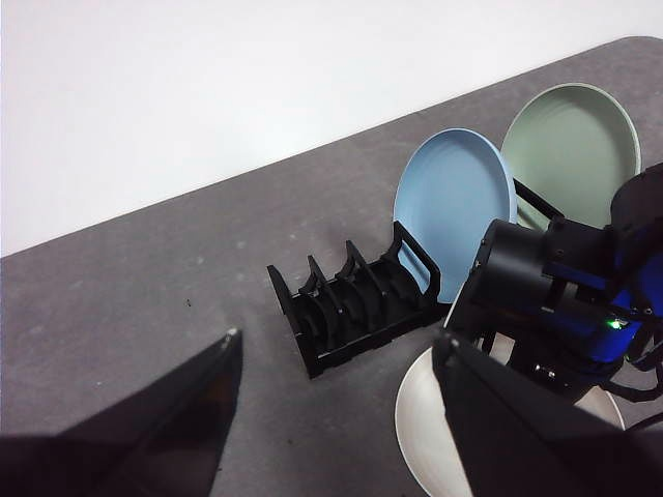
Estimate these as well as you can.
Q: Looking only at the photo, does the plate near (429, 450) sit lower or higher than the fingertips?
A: In the photo, the plate near (429, 450) appears lower than the fingertips.
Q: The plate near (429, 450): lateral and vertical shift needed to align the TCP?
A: 8.6 cm to the right and 26.7 cm down, then it's aligned.
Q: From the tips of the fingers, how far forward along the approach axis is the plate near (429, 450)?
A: About 24.0 cm.
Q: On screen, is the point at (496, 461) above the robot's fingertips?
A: No.
